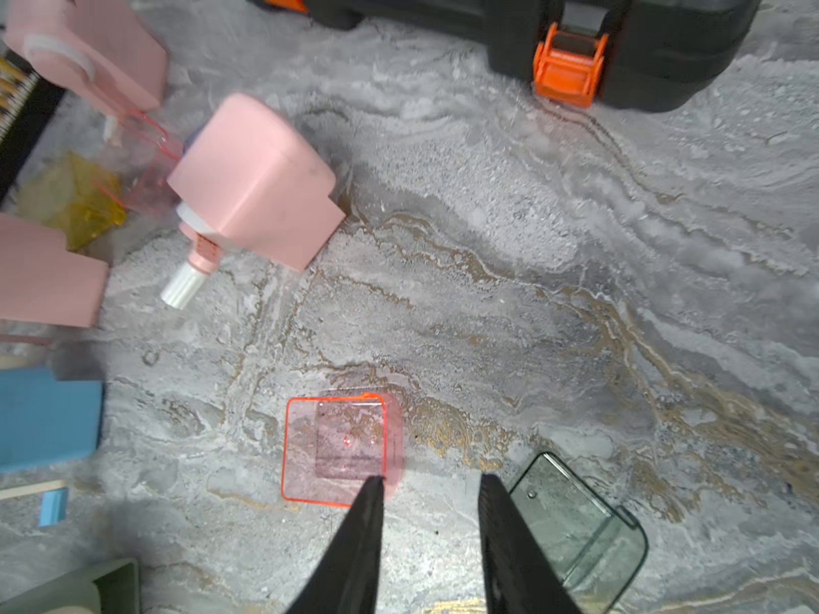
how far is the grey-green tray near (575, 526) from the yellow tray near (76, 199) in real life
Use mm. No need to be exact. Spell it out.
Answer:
Three hundred ninety-five millimetres
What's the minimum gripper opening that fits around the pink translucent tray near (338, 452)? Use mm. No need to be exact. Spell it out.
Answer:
Eighty millimetres
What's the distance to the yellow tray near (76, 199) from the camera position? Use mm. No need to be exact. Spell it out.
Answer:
Two hundred fifty-six millimetres
